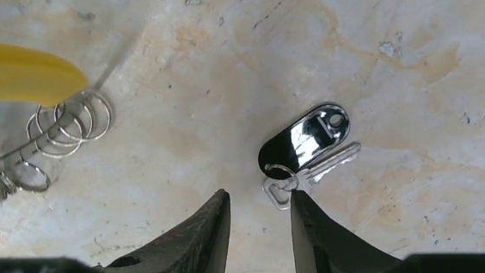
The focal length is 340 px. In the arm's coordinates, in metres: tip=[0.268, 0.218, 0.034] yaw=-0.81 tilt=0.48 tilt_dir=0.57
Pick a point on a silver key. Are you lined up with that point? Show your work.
Silver key: pixel (277, 189)
Spot straight below the gripper: (258, 172)
Gap right in the picture: about 0.009 m
Gap up in the picture: about -0.010 m
Picture right, in the arm's axes = (cos(yaw), sin(yaw)) = (cos(-0.81), sin(-0.81)) = (0.689, -0.724)
Picture up, in the arm's axes = (-sin(yaw), cos(yaw)) = (0.724, 0.689)
Move = gap right * picture right + gap up * picture up = 0.009 * (0.689, -0.724) + (-0.010) * (0.724, 0.689) = (-0.001, -0.013) m
Goal = tip + move = (0.268, 0.218) + (-0.001, -0.013) = (0.267, 0.205) m
Distance to move = sqrt((-0.001)^2 + (-0.013)^2) = 0.013 m
Lined up (within 0.02 m)? 0.013 < 0.02, so yes
